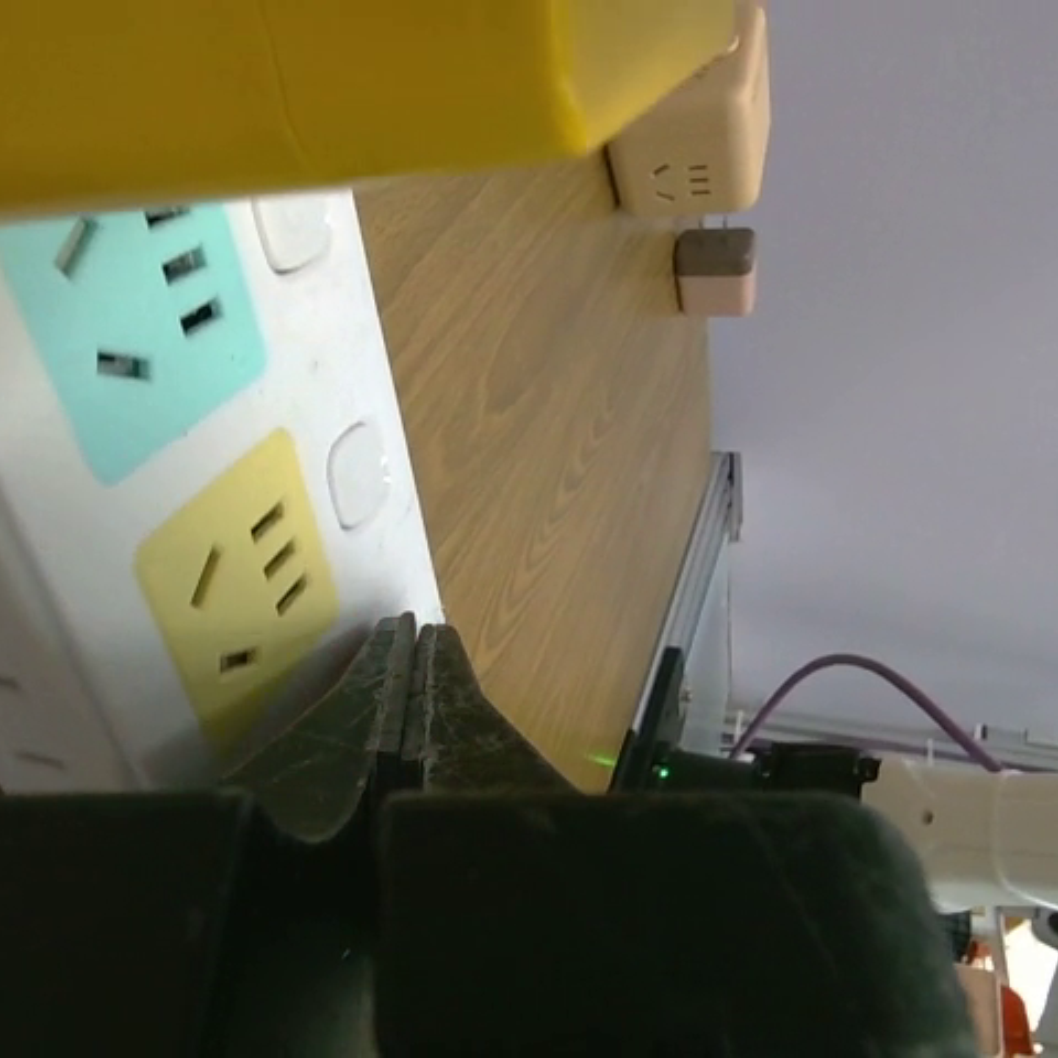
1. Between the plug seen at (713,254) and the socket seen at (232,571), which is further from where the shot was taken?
The plug.
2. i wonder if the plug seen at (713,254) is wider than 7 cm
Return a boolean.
False
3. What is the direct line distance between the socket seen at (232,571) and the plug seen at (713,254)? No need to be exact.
43 cm.
